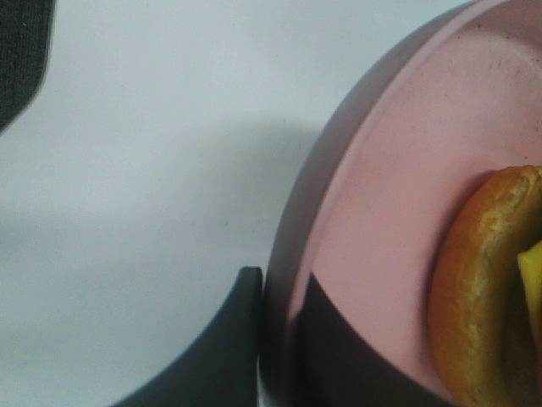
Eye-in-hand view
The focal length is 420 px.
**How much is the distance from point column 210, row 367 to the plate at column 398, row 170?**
88 millimetres.

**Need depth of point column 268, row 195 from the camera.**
302 millimetres.

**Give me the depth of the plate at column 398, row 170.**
133 millimetres.

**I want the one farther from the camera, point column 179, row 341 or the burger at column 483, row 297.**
Point column 179, row 341.

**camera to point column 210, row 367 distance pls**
70 millimetres.

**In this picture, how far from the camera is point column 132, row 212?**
248 millimetres.

